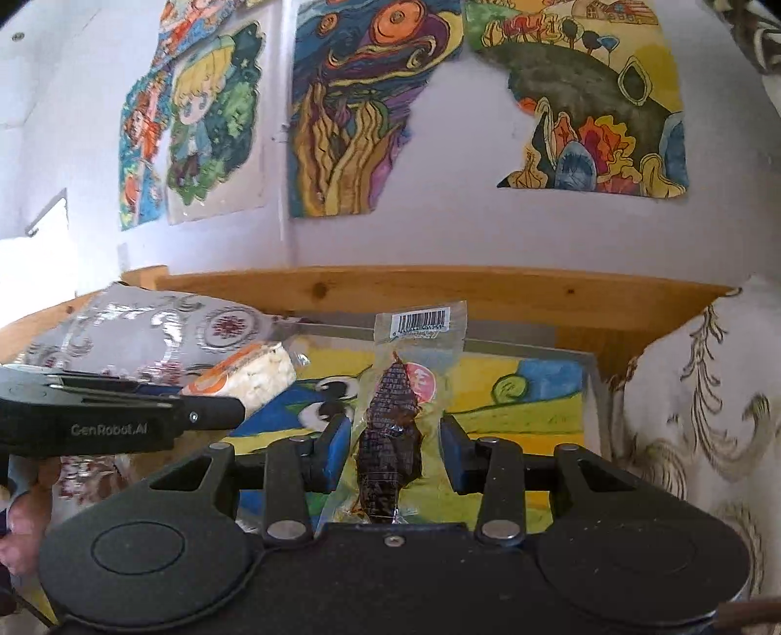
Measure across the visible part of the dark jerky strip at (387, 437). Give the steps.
Real span ≈ 2.4 cm
Edges: (359, 437), (422, 438)
Span in pixels = √((422 − 359)² + (438 − 437)²) = 63 px
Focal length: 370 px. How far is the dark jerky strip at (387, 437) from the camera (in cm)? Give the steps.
Distance from the camera = focal length × real span / span in pixels = 370 × 2.4 / 63 = 14.1 cm
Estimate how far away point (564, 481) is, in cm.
7.1
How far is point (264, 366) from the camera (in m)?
0.214
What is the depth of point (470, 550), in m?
0.051
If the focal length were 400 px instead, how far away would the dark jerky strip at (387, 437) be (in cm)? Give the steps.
Distance from the camera = focal length × real span / span in pixels = 400 × 2.4 / 63 = 15.2 cm
